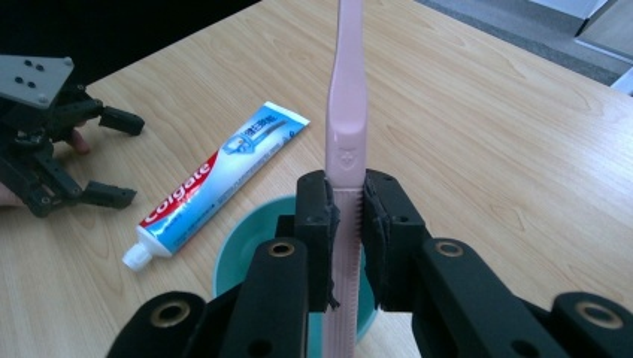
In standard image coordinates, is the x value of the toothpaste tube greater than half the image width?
no
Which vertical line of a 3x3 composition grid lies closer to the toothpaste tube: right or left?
left
